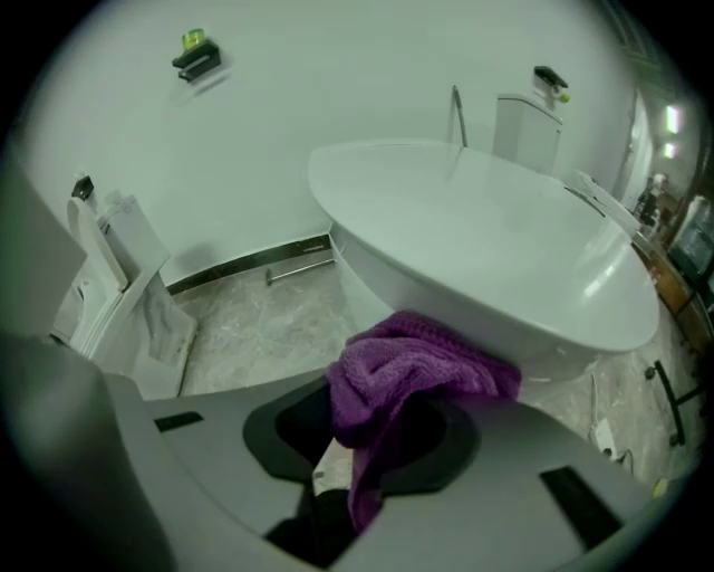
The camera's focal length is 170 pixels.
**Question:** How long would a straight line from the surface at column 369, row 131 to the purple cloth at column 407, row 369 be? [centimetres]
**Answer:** 88.2

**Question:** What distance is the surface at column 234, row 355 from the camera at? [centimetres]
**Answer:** 56.0

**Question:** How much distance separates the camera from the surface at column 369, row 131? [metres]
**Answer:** 0.584

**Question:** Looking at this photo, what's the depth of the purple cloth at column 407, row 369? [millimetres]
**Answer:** 78

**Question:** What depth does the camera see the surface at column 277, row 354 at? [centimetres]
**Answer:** 55.5

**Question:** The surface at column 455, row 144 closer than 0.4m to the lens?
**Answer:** no

